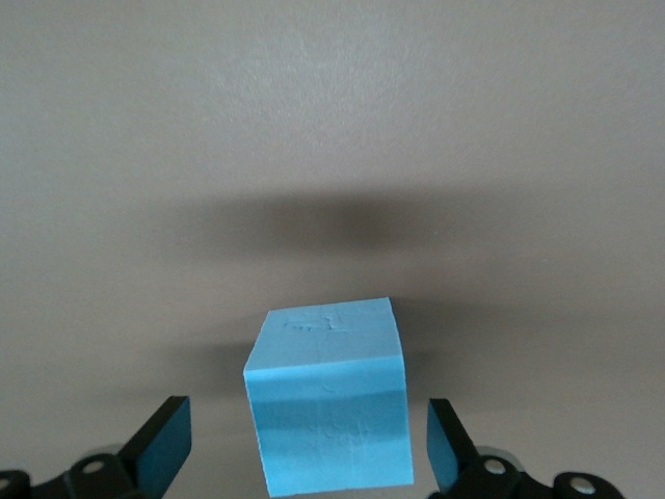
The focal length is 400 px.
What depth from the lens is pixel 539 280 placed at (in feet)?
0.614

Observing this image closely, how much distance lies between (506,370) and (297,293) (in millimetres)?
111

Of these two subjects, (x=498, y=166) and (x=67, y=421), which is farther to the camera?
(x=67, y=421)

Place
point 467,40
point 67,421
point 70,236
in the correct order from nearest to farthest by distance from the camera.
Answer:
point 467,40 < point 70,236 < point 67,421

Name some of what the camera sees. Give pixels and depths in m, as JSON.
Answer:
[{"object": "small light sky-blue matte cube", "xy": [329, 395], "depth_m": 0.138}]

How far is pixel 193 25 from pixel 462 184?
128mm

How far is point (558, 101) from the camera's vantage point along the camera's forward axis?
6.51 inches

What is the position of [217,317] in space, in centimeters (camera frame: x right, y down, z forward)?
(-5.7, 3.1, 19.3)

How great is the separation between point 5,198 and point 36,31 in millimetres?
72

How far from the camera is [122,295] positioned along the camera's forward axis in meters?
0.191

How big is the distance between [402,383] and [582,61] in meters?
0.146

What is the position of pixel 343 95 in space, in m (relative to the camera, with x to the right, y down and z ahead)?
(0.003, -0.065, 0.165)

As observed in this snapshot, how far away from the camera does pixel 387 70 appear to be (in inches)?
6.39

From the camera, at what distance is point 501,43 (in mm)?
159

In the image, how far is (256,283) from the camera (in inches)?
7.42

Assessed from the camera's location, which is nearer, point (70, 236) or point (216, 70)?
point (216, 70)

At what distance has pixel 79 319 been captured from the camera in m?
0.194

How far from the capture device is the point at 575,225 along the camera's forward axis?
0.180 metres
